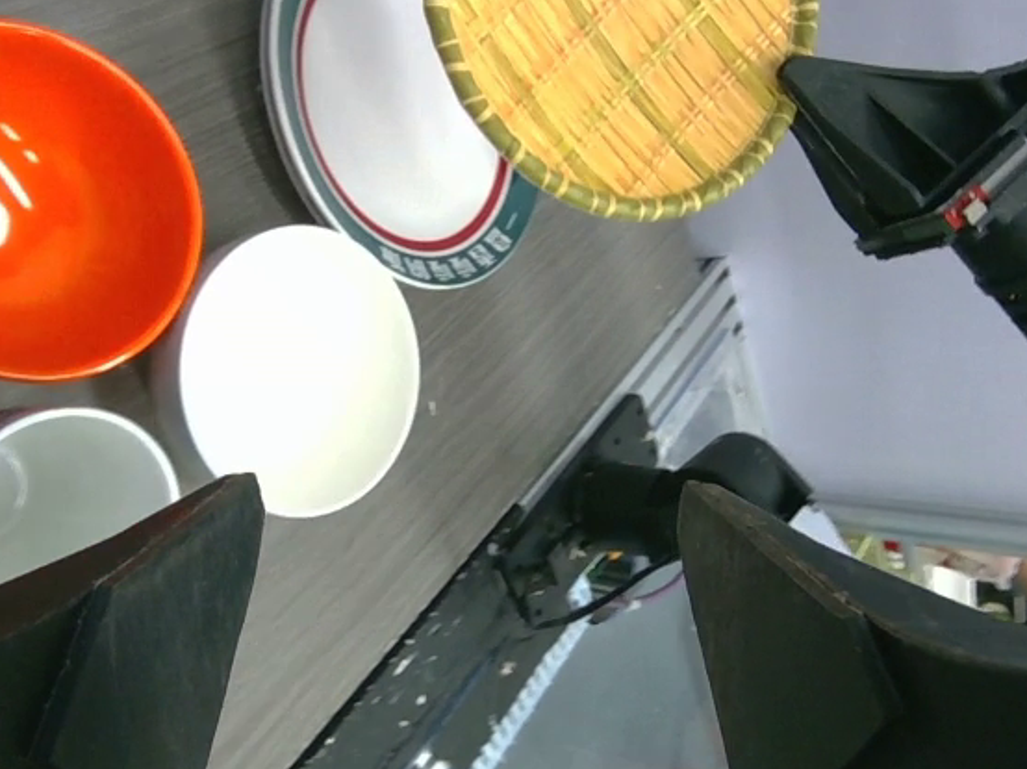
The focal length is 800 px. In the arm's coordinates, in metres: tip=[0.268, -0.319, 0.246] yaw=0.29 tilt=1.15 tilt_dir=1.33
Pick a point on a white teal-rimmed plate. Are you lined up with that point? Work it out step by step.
White teal-rimmed plate: at (406, 180)
Where the gripper would land if lowered straight down: (95, 457)
Error right in the image ≈ 0.188 m
Error up in the image ≈ 0.140 m
Image right, in the arm's axes = (cos(yaw), sin(yaw)) = (cos(0.29), sin(0.29)) = (0.958, 0.286)
Image up, in the arm's axes = (-sin(yaw), cos(yaw)) = (-0.286, 0.958)
Move = error right × image right + error up × image up = 0.188 × (0.958, 0.286) + 0.140 × (-0.286, 0.958) = (0.140, 0.188) m
New position = tip + move = (0.268, -0.319) + (0.140, 0.188) = (0.408, -0.131) m
Distance to move = √(0.140² + 0.188²) = 0.234 m
Lined up (within 0.02 m)? 0.234 ≥ 0.02, so no
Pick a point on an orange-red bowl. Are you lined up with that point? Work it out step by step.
Orange-red bowl: at (62, 186)
Where the gripper would land if lowered straight down: (95, 457)
Error right in the image ≈ 0.002 m
Error up in the image ≈ 0.094 m
Image right, in the arm's axes = (cos(yaw), sin(yaw)) = (cos(0.29), sin(0.29)) = (0.958, 0.286)
Image up, in the arm's axes = (-sin(yaw), cos(yaw)) = (-0.286, 0.958)
Move = error right × image right + error up × image up = 0.002 × (0.958, 0.286) + 0.094 × (-0.286, 0.958) = (-0.025, 0.091) m
New position = tip + move = (0.268, -0.319) + (-0.025, 0.091) = (0.243, -0.228) m
Distance to move = √((-0.025)² + 0.091²) = 0.094 m
Lined up (within 0.02 m)? 0.094 ≥ 0.02, so no
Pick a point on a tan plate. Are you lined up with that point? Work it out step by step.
Tan plate: at (614, 41)
Where the gripper would land if lowered straight down: (95, 457)
Error right in the image ≈ 0.156 m
Error up in the image ≈ 0.158 m
Image right, in the arm's axes = (cos(yaw), sin(yaw)) = (cos(0.29), sin(0.29)) = (0.958, 0.286)
Image up, in the arm's axes = (-sin(yaw), cos(yaw)) = (-0.286, 0.958)
Move = error right × image right + error up × image up = 0.156 × (0.958, 0.286) + 0.158 × (-0.286, 0.958) = (0.104, 0.196) m
New position = tip + move = (0.268, -0.319) + (0.104, 0.196) = (0.372, -0.123) m
Distance to move = √(0.104² + 0.196²) = 0.222 m
Lined up (within 0.02 m)? 0.222 ≥ 0.02, so no
